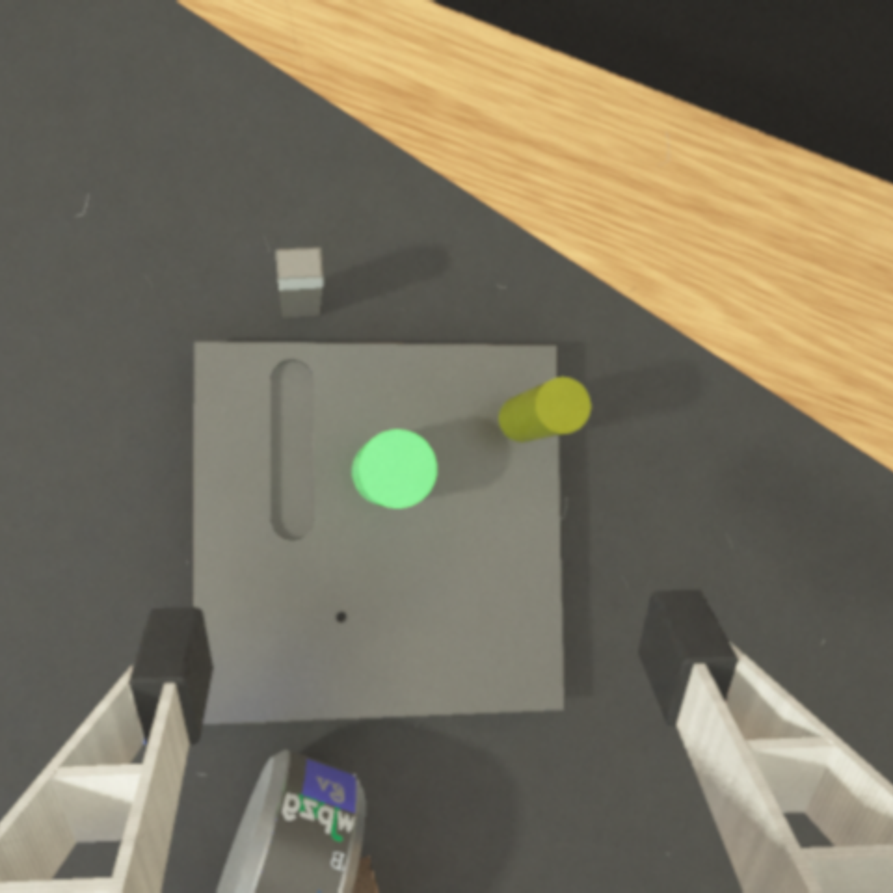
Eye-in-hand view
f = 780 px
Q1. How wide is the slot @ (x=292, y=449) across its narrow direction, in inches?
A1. 0.7

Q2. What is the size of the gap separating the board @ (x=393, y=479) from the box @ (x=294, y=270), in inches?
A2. 0.5

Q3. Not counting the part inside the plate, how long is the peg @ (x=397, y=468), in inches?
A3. 1.5

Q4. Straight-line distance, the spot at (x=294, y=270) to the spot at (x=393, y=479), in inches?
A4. 3.2

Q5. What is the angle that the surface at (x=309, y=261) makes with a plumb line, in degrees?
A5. 89

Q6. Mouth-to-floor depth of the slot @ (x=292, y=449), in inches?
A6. 0.2

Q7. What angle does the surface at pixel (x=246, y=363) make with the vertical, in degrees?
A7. 90

